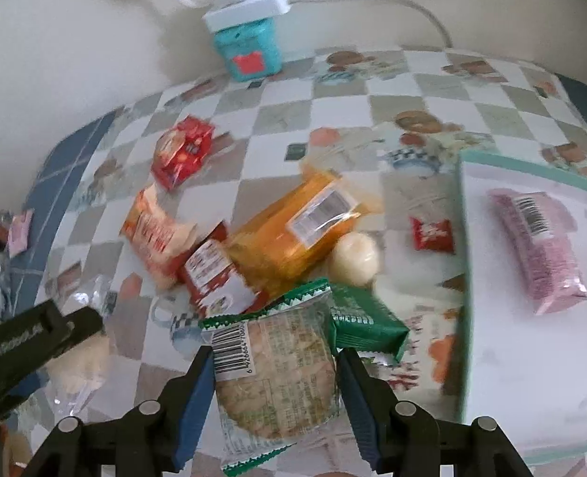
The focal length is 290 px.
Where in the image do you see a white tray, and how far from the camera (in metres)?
[504,368], 0.146 metres

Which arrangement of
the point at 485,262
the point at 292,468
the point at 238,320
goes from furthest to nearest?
1. the point at 485,262
2. the point at 292,468
3. the point at 238,320

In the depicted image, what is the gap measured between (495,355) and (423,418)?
0.457ft

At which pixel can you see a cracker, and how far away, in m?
(283, 368), 0.107 m

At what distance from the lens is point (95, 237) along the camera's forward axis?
0.986 ft

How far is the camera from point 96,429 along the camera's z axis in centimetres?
5.6

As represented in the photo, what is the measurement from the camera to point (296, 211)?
18.9cm

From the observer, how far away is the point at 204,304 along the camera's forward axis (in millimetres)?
193

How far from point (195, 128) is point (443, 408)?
1.100 feet

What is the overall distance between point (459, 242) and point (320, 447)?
0.593ft

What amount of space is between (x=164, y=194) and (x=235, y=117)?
0.131 meters

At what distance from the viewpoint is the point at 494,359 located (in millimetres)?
151

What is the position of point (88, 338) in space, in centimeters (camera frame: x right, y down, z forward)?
(-12.5, 5.7, 13.6)

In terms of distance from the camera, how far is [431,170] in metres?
0.237

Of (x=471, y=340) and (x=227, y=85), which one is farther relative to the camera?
(x=227, y=85)

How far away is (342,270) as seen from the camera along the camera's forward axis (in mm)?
184

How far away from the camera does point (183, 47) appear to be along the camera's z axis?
0.385m

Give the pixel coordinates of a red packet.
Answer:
(182,152)

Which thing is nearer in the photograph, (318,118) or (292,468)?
(292,468)

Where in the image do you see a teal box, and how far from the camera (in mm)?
[250, 49], 330 mm

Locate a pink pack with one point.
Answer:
[539,246]

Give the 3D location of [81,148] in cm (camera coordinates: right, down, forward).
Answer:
(-41.9, -20.1, 45.0)
